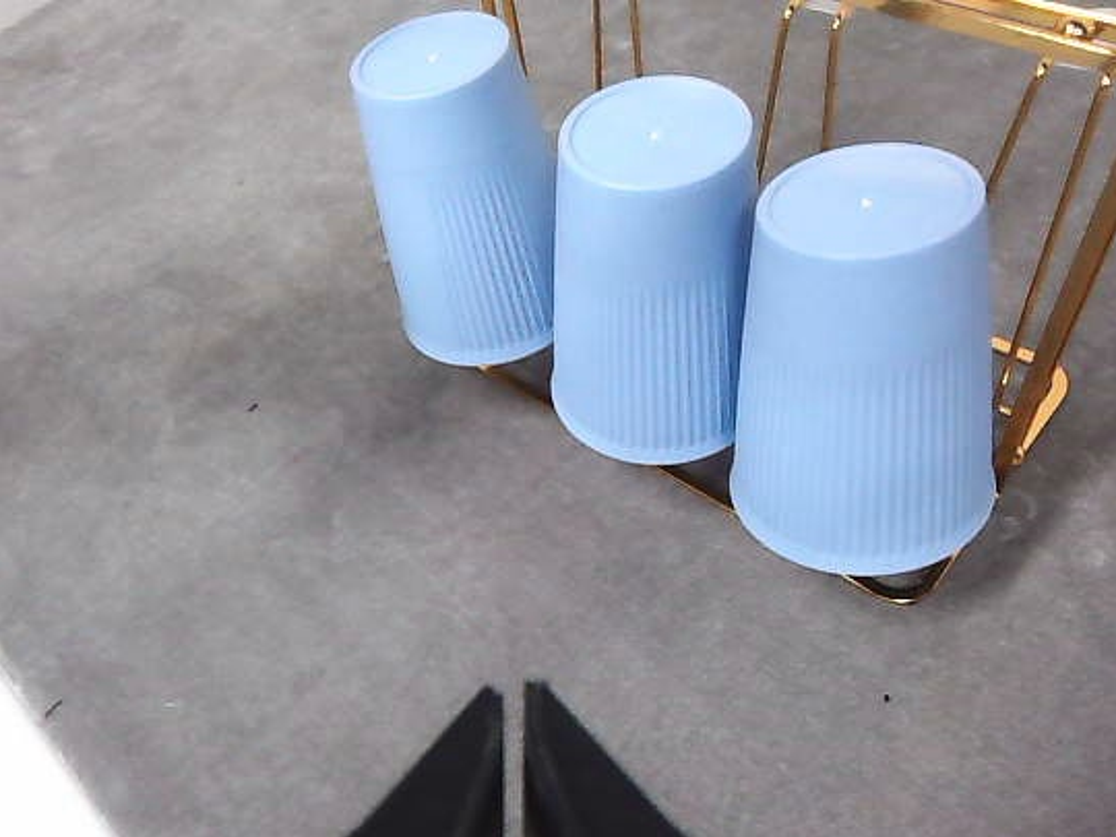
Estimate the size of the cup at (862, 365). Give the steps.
Actual size ≈ 12.5 cm
Opposite edges: (862, 145), (862, 573)
Size in pixels = 573 - 145 = 428 px
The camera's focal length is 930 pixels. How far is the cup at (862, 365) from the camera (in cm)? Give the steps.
Depth = focal length × actual size / size in pixels = 930 × 12.5 / 428 = 27.2 cm
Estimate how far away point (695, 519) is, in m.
0.366
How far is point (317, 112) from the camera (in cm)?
57.9
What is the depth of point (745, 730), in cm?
31.7
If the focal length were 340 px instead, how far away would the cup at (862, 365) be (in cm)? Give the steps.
Depth = focal length × actual size / size in pixels = 340 × 12.5 / 428 = 9.9 cm
